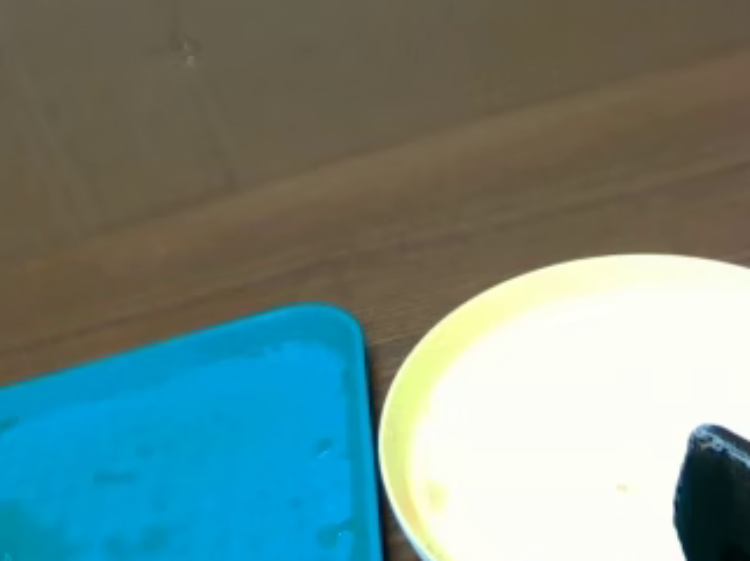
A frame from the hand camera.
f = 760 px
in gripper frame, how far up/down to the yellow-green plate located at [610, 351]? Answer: The gripper should go 131 millimeters down.
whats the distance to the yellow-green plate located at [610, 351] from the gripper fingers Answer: Looks like 271 millimeters.
